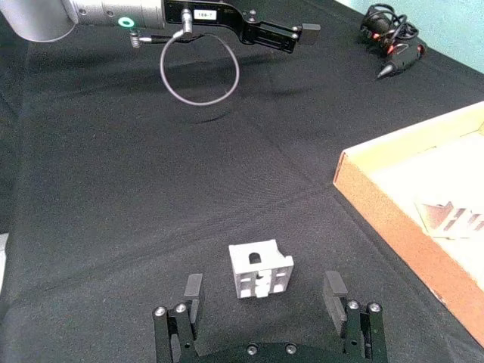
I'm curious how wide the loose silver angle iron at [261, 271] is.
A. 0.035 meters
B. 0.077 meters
A
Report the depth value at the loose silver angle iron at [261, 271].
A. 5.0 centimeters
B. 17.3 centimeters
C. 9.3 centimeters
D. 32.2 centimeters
B
